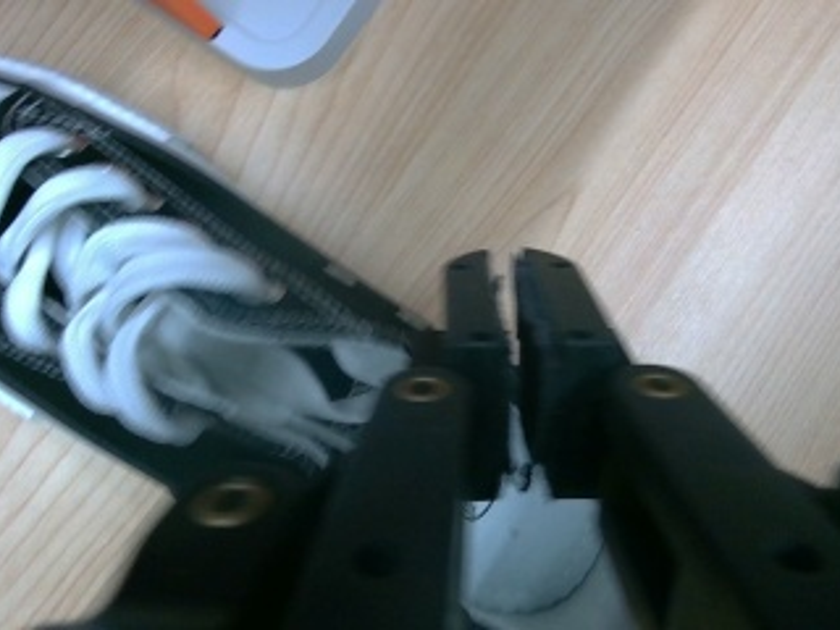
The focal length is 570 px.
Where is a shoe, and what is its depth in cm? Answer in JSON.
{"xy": [129, 305], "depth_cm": 13.9}
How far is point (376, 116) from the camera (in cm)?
18.7
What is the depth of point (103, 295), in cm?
13.8
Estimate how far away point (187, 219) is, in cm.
14.6
